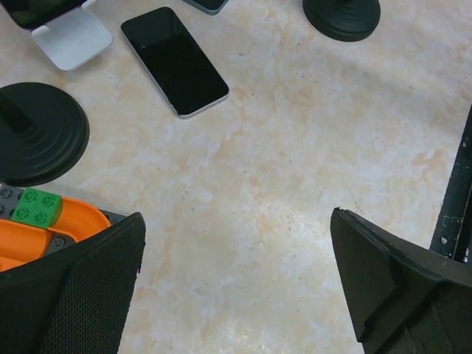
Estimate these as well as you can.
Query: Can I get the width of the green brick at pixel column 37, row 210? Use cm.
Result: I'd put it at 3.5 cm.
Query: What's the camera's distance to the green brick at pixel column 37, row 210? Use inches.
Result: I'd estimate 11.0 in.
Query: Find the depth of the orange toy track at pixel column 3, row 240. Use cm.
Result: I'd say 26.8 cm.
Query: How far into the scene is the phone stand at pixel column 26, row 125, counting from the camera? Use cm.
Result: 30.6 cm, roughly.
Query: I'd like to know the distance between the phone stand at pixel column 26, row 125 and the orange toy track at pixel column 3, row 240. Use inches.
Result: About 4.4 in, straight-line.
